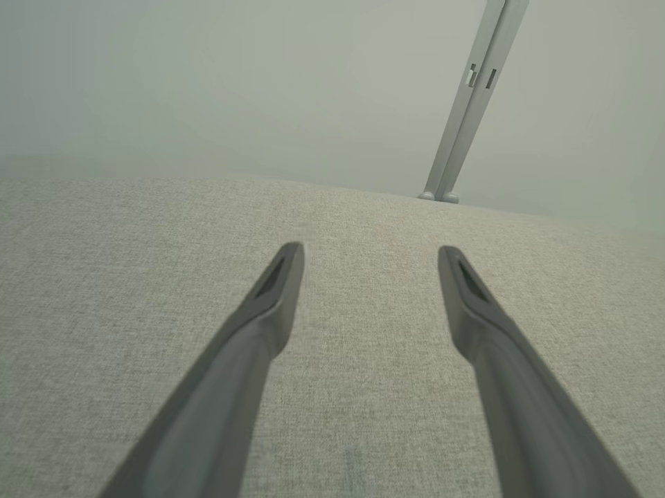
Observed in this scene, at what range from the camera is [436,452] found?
0.529 ft

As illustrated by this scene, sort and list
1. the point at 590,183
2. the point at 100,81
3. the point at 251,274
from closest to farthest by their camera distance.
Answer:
the point at 251,274
the point at 100,81
the point at 590,183

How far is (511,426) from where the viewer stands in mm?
59

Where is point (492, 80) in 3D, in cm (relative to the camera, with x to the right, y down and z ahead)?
(28.8, -30.3, 56.8)

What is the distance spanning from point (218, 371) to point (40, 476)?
0.132 meters

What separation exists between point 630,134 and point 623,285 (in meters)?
0.557

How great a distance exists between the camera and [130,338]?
186mm

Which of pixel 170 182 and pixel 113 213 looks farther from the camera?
pixel 170 182

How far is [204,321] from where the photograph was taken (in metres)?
0.201

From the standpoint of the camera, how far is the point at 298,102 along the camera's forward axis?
0.565 meters

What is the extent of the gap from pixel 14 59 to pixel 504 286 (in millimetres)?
717

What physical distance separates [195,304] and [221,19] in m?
0.471

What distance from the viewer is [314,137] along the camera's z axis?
0.603 meters

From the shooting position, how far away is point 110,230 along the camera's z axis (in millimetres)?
253

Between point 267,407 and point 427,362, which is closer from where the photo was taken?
point 267,407

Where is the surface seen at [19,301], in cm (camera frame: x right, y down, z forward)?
(-17.5, 3.0, 19.6)

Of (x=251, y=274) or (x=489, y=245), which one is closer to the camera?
(x=251, y=274)

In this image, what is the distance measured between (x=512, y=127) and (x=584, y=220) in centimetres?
33.7

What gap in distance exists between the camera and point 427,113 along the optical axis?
0.594 meters

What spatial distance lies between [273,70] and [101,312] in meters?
0.468

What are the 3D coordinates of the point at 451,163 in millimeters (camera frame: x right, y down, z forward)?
(241, -174, 659)

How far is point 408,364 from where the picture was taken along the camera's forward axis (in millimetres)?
197

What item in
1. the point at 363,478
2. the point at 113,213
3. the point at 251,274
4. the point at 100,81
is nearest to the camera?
the point at 363,478
